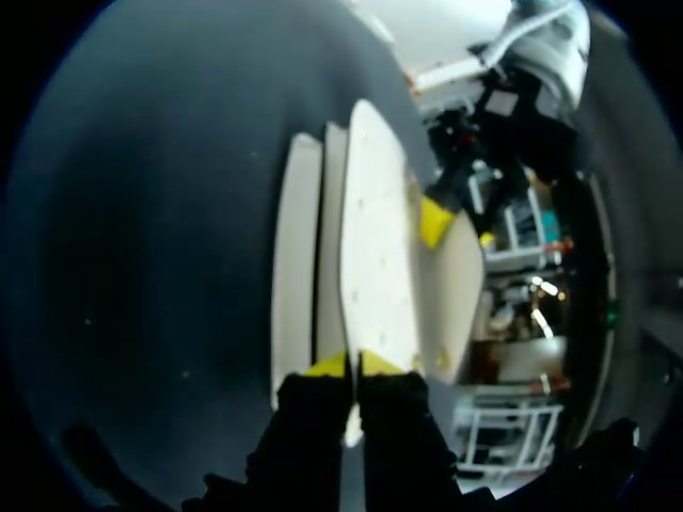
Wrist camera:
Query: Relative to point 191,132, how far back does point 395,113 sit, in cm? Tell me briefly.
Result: With point 191,132 set to zero depth, point 395,113 sits at 26.8 cm.
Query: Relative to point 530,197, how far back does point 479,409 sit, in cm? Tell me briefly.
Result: With point 530,197 set to zero depth, point 479,409 sits at 41.5 cm.
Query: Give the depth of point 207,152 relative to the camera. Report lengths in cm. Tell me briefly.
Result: Point 207,152 has a depth from the camera of 9.6 cm.
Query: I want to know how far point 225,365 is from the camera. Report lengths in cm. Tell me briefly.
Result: Seen from the camera, point 225,365 lies at a depth of 9.4 cm.
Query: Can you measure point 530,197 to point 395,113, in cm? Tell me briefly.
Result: Between point 530,197 and point 395,113, the distance is 253.2 cm.
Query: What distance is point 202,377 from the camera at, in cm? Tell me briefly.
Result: Point 202,377 lies at roughly 8.2 cm from the camera.
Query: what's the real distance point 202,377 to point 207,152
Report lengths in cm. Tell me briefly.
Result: Going straight from point 202,377 to point 207,152 covers 11.8 cm.
